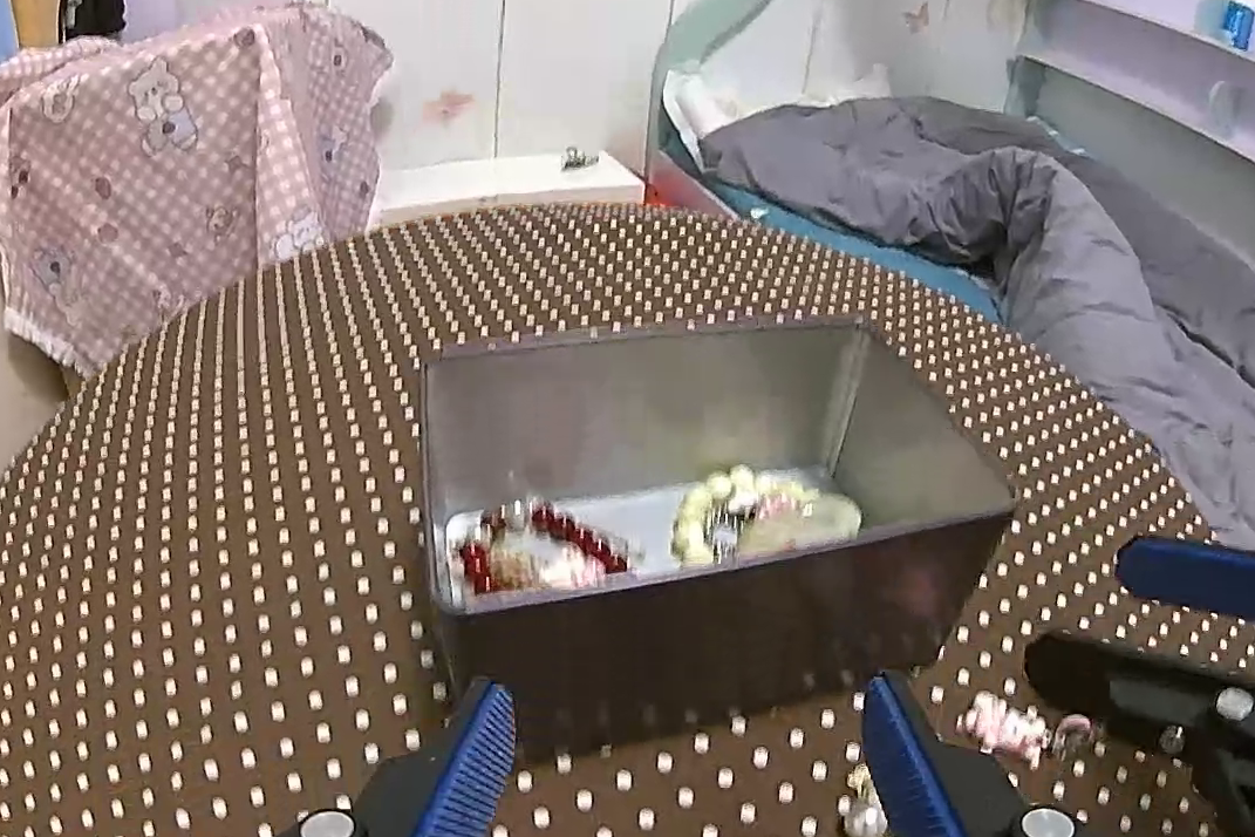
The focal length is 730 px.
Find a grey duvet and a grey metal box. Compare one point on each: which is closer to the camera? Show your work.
Grey duvet: at (1095, 251), depth ≈ 81.8 cm
Grey metal box: at (720, 626), depth ≈ 15.6 cm
Comparison: 15.6 < 81.8
Closer to the camera: grey metal box
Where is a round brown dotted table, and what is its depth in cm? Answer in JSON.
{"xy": [216, 603], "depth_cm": 19.5}
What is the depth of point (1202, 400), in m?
0.739
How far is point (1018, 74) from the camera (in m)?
1.716
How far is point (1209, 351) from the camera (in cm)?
91.5
